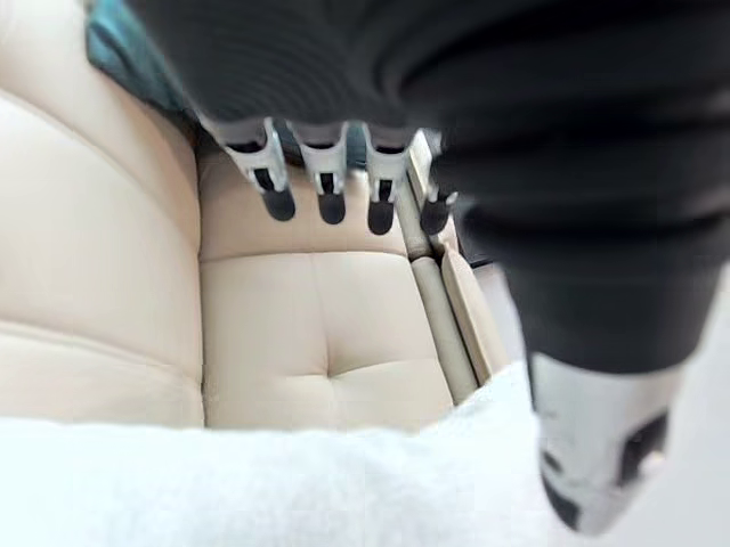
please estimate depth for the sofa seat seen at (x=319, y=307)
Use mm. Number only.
570
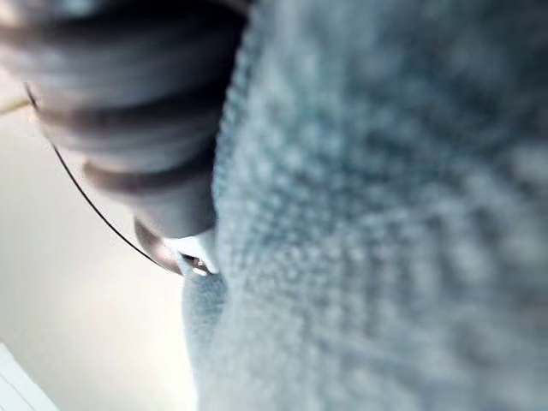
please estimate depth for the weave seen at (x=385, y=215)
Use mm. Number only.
65
